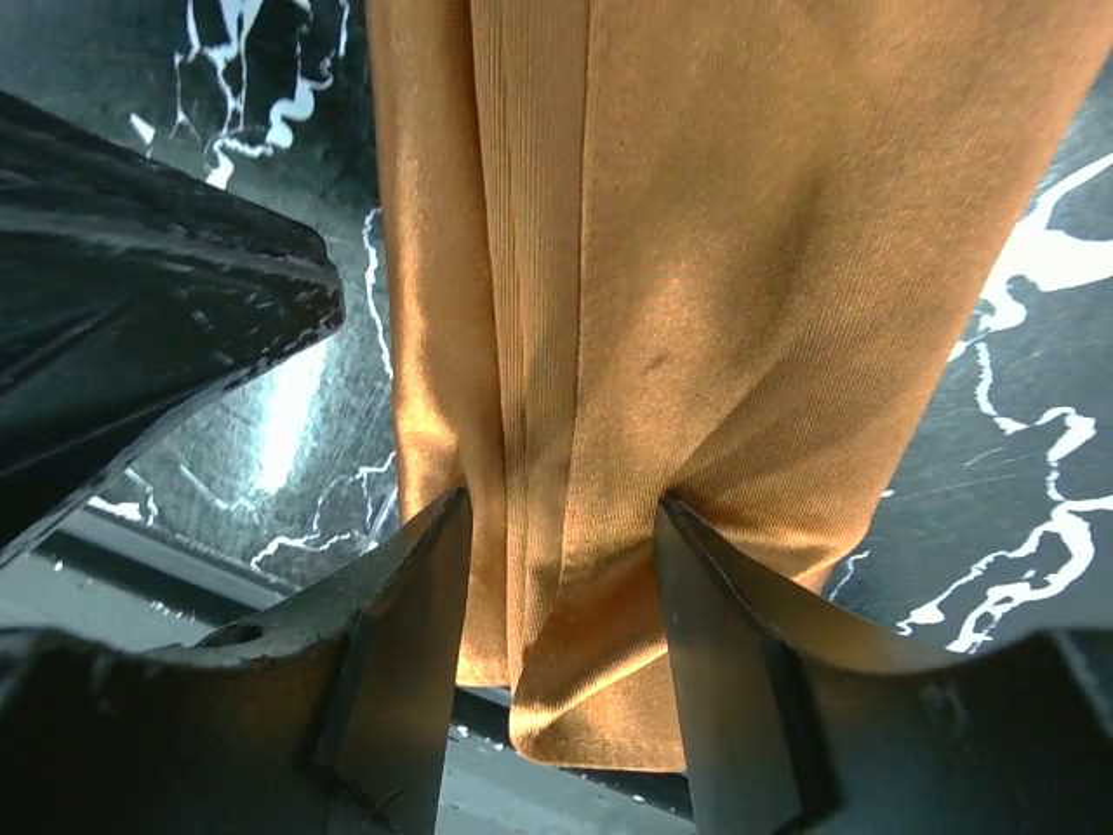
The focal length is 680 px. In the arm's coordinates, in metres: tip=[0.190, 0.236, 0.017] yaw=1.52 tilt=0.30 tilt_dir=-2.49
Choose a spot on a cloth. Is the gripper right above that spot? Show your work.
Cloth: pixel (698, 233)
Where the gripper would land: (555, 513)
Offset right in the picture ≈ 0.024 m
Offset up in the picture ≈ 0.065 m
Picture right, in the arm's axes = (cos(yaw), sin(yaw)) = (cos(1.52), sin(1.52)) = (0.051, 0.999)
Picture up, in the arm's axes = (-sin(yaw), cos(yaw)) = (-0.999, 0.051)
Move = offset right * picture right + offset up * picture up = 0.024 * (0.051, 0.999) + 0.065 * (-0.999, 0.051) = (-0.064, 0.027) m
New position = tip + move = (0.190, 0.236) + (-0.064, 0.027) = (0.126, 0.263) m
Distance to move = sqrt((-0.064)^2 + 0.027^2) = 0.069 m
Lined up (within 0.02 m)? 0.069 >= 0.02, so no
